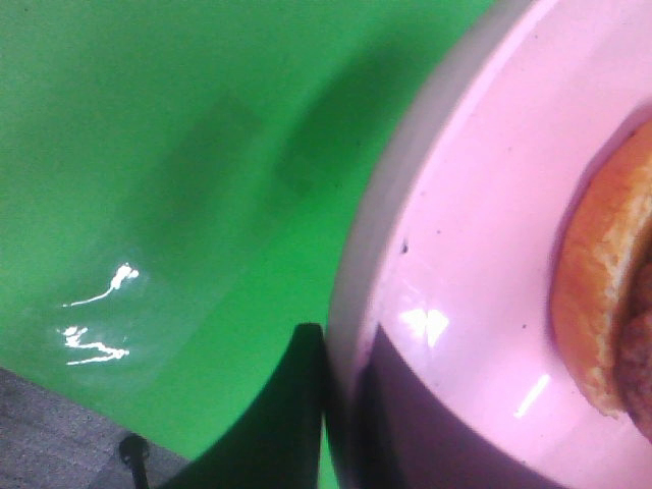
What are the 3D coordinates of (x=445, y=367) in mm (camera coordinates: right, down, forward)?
(34, 40, 145)

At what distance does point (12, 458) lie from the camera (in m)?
0.898

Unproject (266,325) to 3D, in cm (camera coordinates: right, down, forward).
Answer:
(-2.7, 4.6, 23.4)

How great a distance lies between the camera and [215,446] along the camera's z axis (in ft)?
0.216

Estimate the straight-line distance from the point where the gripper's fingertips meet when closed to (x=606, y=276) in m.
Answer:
0.090

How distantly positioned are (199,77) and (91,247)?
72mm

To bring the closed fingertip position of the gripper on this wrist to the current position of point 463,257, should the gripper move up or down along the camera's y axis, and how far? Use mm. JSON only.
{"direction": "up", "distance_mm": 23}

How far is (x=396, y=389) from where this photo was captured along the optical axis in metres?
0.088

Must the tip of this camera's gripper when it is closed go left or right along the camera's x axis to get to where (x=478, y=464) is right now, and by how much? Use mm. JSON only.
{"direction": "right", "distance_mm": 20}

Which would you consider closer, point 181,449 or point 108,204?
point 108,204

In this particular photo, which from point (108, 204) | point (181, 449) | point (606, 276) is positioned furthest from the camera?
point (181, 449)

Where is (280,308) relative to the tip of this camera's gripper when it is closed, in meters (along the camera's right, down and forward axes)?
(-0.021, 0.007, 0.115)

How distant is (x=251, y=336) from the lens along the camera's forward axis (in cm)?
23.1

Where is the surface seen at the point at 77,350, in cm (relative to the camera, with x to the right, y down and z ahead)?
(-9.3, 4.7, 19.2)

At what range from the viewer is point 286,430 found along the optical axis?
0.074 m

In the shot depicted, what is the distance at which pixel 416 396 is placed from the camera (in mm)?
87

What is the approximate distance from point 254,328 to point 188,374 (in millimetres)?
33

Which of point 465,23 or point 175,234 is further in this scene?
point 465,23

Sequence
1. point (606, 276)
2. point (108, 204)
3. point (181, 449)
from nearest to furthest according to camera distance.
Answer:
point (606, 276) → point (108, 204) → point (181, 449)

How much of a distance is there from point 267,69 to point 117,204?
0.076 m

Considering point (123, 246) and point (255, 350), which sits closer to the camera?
point (123, 246)

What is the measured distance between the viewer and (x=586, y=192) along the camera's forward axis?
0.527ft

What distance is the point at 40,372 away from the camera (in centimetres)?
18.7

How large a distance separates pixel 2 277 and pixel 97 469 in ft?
3.232

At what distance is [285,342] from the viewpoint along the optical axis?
243 millimetres

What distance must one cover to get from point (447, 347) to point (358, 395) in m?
0.056

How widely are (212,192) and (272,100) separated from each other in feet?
0.144
